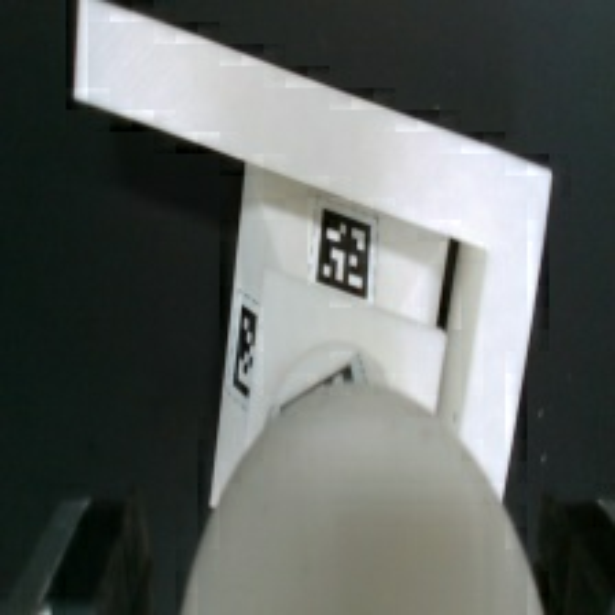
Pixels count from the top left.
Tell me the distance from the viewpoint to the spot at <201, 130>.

154 millimeters

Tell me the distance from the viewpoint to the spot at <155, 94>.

152 millimeters

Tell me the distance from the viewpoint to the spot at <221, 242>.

188 millimeters

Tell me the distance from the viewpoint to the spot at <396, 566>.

71 millimeters

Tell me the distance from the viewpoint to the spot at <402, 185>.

157 millimeters

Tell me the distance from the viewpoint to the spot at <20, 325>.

191 millimeters

